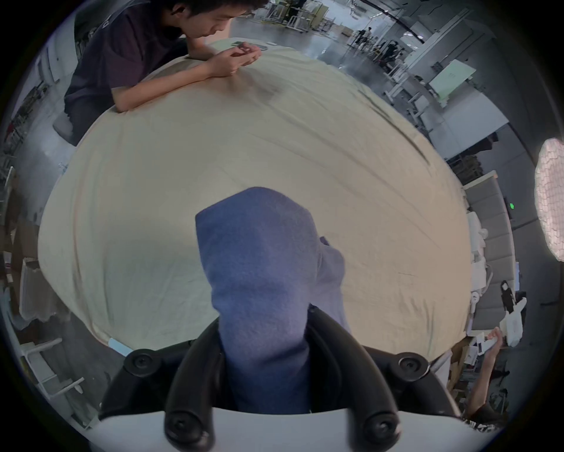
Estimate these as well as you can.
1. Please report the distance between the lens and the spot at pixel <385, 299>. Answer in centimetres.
Its depth is about 27.4 centimetres.
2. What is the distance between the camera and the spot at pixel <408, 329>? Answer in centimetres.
27.7 centimetres.
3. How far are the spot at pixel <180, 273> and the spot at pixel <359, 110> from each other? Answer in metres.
It comes to 0.673 metres.
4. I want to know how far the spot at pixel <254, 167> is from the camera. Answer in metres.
The spot at pixel <254, 167> sits about 0.265 metres away.
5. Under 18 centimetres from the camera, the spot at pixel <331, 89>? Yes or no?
No
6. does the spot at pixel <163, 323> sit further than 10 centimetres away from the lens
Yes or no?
Yes
